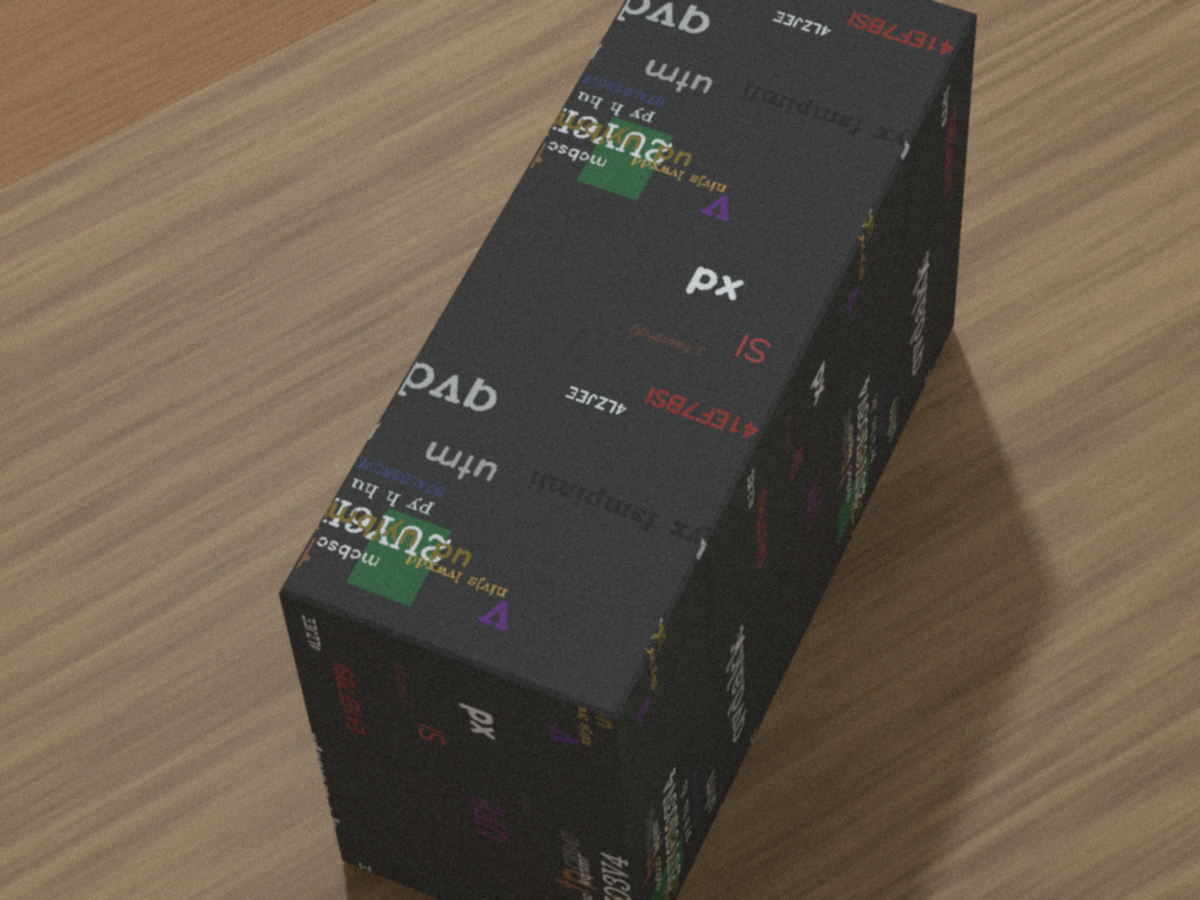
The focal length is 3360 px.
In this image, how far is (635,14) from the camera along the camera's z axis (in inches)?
24.04

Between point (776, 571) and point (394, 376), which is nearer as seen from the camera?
point (776, 571)

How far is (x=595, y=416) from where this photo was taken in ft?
1.844

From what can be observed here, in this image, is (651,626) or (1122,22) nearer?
(651,626)

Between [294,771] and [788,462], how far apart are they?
0.121 meters

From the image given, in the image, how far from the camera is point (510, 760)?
55.9 cm

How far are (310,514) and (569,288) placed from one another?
115 mm

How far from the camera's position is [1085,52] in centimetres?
72.8

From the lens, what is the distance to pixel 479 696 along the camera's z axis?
21.46 inches

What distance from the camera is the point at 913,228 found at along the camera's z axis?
0.618 metres

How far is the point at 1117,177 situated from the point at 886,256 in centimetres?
12.1

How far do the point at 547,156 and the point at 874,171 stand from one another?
5.8 cm

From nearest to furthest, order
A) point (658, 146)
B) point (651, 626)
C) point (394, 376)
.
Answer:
point (651, 626) < point (658, 146) < point (394, 376)

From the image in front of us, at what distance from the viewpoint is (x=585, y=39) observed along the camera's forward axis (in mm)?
736

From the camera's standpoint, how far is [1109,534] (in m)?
0.660

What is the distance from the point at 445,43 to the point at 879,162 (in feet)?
0.572

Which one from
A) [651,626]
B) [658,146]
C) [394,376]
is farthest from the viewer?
[394,376]

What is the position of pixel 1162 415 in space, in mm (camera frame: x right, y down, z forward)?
(113, -7, 675)

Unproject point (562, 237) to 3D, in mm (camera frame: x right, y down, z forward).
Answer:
(-7, -37, 583)

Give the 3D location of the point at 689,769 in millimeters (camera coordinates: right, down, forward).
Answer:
(16, 56, 593)

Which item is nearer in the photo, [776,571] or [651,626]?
[651,626]

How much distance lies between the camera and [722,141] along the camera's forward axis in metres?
0.593

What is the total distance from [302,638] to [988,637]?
0.155 metres
